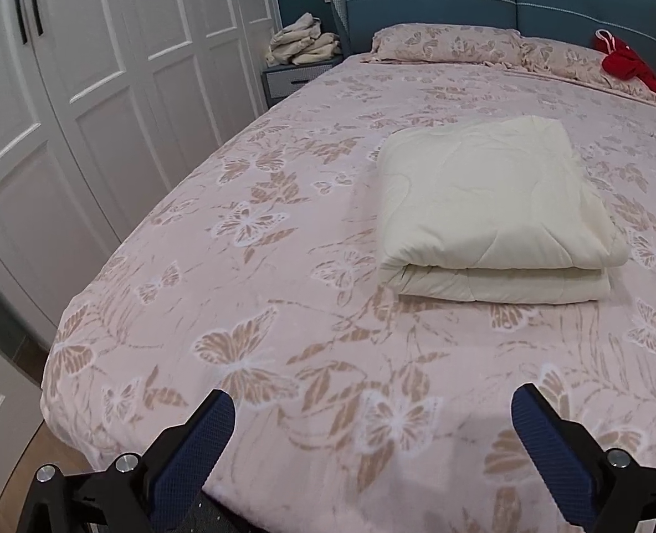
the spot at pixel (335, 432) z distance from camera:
25.2 centimeters
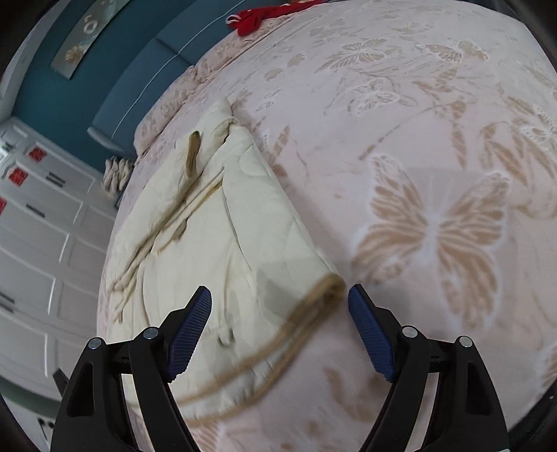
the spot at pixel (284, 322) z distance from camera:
12.9 centimeters
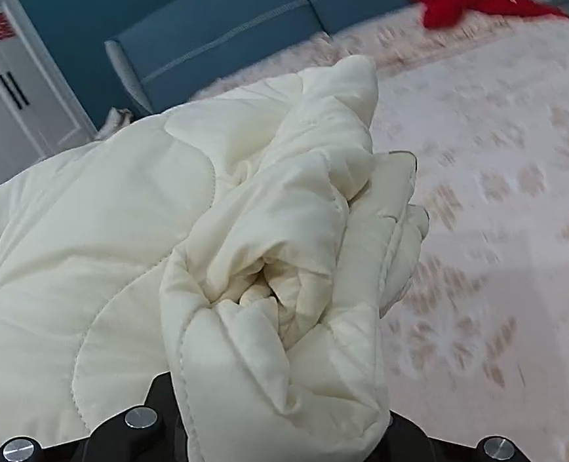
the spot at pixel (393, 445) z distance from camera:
7.1 centimeters
